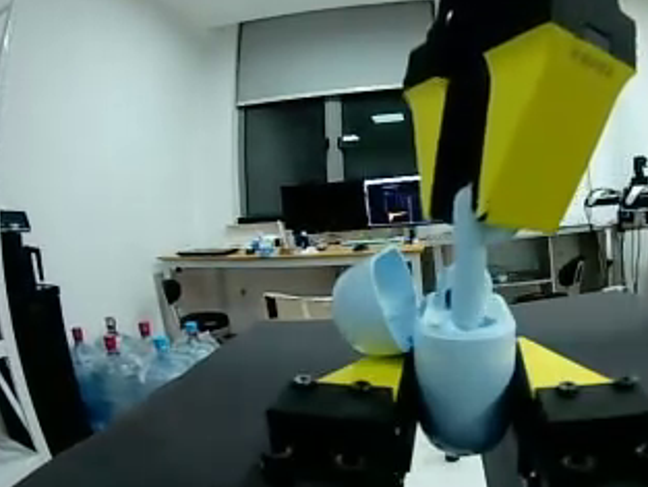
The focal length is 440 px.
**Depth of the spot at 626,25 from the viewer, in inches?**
2.5 inches

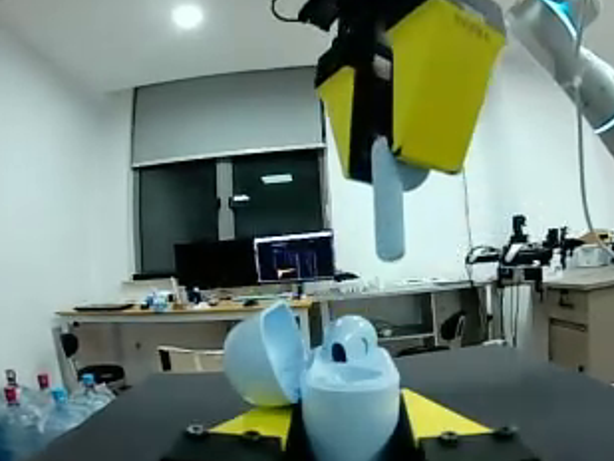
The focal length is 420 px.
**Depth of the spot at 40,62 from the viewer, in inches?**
88.8 inches

